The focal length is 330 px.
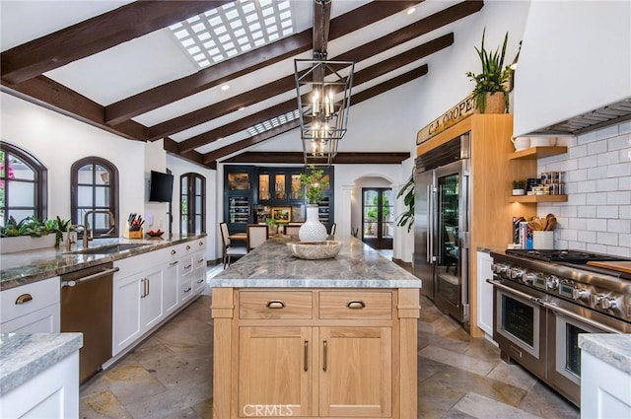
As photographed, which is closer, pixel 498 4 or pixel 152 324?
pixel 152 324

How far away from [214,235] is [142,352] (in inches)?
196

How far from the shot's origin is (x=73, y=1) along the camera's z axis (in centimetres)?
206

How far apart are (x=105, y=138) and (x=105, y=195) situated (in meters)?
0.73

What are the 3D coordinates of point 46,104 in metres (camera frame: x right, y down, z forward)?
(-2.24, -0.87, 2.76)

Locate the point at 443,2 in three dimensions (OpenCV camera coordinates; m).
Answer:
(1.59, -2.58, 4.13)

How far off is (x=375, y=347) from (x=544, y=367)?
1.36 metres

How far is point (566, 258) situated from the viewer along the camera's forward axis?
2.22m

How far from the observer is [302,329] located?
1805 millimetres

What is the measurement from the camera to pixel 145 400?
221 centimetres

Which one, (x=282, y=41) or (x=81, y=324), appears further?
(x=282, y=41)

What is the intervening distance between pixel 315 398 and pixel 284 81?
3773mm

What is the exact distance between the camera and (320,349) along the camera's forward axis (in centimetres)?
180

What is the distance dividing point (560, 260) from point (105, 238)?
4544 millimetres

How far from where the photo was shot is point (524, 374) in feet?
8.46

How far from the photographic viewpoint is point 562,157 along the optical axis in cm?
289

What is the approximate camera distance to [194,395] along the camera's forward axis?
7.43 ft

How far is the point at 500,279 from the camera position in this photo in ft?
9.13

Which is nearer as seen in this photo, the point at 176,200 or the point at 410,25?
the point at 410,25

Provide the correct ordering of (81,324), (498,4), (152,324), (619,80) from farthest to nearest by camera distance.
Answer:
(498,4), (152,324), (81,324), (619,80)

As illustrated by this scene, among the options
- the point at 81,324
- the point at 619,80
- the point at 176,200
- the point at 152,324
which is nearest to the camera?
the point at 619,80

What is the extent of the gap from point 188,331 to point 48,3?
2.95m

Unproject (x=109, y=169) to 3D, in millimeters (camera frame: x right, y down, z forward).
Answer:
(-2654, -522, 4285)
